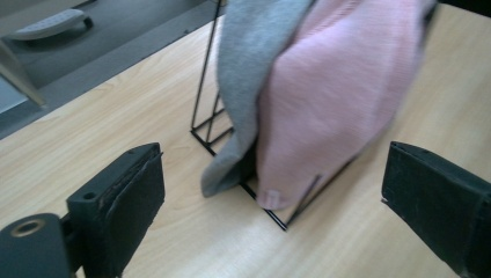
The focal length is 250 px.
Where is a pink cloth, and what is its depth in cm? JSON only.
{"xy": [343, 72], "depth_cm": 12.7}
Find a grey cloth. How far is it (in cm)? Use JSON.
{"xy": [261, 22], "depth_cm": 15.0}
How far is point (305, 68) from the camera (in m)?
0.141
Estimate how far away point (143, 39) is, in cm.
141.8
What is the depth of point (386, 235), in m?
0.230
